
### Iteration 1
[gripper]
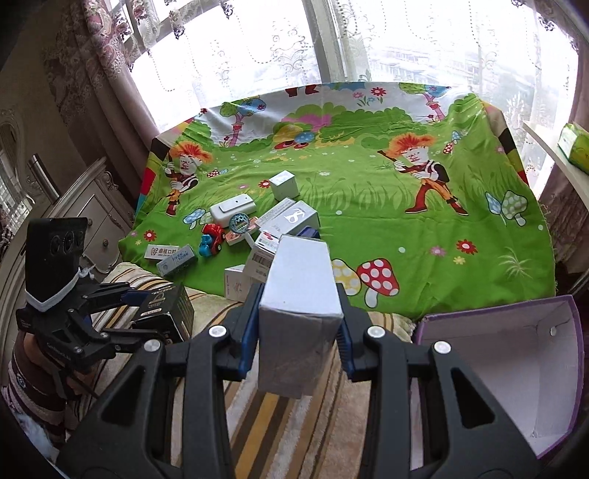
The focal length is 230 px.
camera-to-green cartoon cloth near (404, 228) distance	31.9cm

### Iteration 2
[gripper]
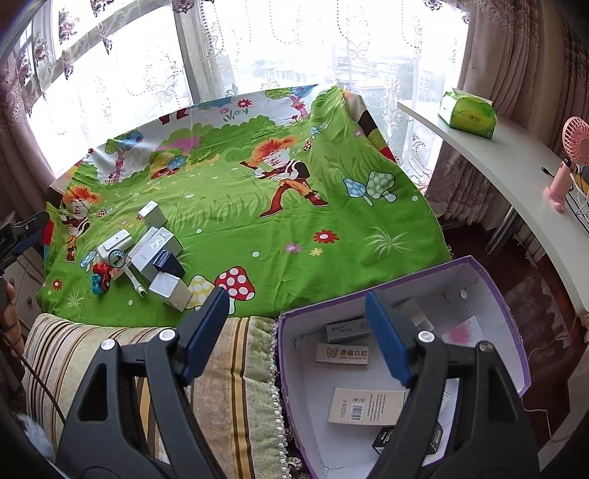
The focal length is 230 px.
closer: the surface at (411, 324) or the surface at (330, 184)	The surface at (411, 324)
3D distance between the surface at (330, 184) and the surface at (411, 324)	33.7cm
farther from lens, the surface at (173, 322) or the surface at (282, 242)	The surface at (282, 242)
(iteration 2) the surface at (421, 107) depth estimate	49.5cm

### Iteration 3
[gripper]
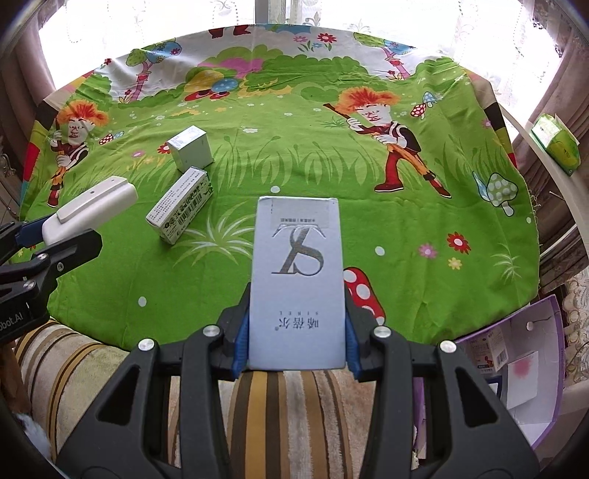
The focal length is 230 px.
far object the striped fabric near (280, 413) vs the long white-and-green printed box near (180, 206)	The long white-and-green printed box
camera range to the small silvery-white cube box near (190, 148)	22.0cm
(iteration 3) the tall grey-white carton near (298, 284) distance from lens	9.5cm
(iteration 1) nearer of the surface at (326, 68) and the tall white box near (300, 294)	The tall white box near (300, 294)
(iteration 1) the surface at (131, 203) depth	77.0cm
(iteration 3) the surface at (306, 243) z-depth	10.4cm
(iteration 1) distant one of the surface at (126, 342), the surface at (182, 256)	The surface at (182, 256)
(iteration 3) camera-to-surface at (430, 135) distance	28.9cm
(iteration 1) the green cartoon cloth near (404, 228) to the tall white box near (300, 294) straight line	27.7cm
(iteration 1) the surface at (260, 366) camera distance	9.5cm
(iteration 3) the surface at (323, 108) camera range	34.3cm
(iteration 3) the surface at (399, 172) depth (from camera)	26.2cm
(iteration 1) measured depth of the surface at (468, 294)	21.8cm
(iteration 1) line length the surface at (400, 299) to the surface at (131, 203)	99.8cm
